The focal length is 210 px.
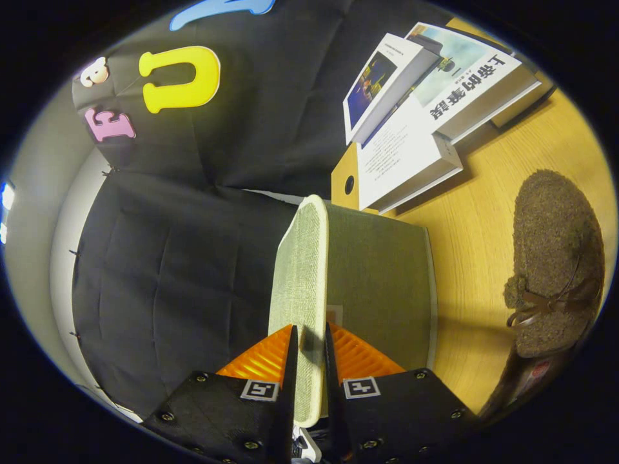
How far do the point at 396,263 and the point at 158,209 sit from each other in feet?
3.644

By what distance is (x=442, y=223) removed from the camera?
232mm

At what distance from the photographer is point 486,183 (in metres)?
0.163

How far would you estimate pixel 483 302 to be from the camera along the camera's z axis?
148mm

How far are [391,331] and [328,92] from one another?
60.1 centimetres

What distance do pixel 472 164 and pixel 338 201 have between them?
1.605 feet

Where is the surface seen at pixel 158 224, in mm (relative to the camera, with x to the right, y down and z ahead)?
(-749, -51, 862)

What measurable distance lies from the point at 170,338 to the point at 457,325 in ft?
3.373

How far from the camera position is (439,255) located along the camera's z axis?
22.9cm

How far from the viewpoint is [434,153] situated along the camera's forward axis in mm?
165

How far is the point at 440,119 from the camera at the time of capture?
148mm

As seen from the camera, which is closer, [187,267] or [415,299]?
[415,299]

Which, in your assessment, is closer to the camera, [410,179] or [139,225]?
[410,179]

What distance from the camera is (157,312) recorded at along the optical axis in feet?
2.324

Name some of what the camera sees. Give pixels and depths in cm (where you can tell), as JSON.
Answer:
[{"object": "brown fuzzy shoe", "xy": [556, 258]}, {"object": "olive-green fabric box", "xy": [380, 277], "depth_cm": 19.8}, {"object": "wooden table", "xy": [472, 225], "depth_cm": 18.3}, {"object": "black cloth booth wall", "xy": [184, 258], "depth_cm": 84.7}]

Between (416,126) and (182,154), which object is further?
(182,154)

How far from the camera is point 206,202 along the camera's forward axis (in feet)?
3.128

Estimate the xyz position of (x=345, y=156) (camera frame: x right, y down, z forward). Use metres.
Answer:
(0.117, -0.286, 0.653)
